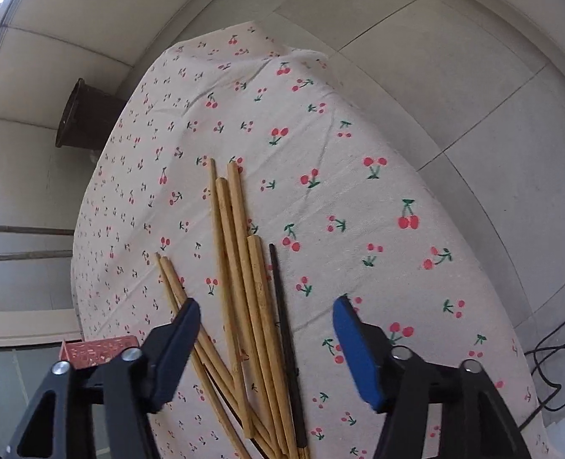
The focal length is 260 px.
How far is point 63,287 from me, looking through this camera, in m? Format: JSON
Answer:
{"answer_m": 0.526}
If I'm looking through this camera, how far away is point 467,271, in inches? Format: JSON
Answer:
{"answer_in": 4.4}
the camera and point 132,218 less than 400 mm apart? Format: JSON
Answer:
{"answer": true}
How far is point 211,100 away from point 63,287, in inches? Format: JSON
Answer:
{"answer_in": 27.2}
